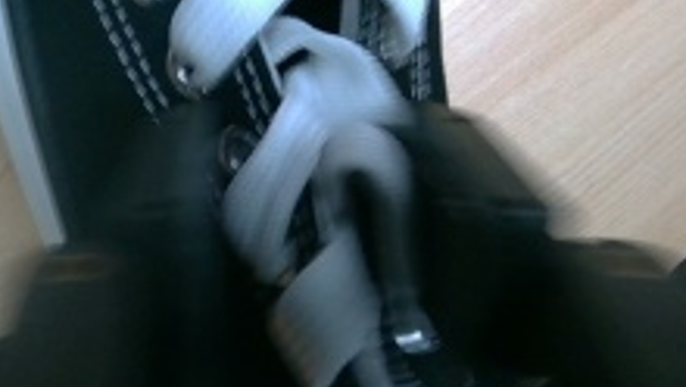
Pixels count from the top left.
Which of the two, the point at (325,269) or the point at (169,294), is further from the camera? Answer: The point at (325,269)
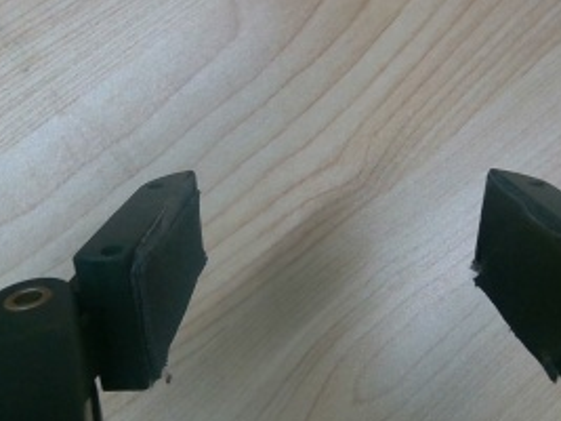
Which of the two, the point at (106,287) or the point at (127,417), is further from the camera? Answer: The point at (127,417)
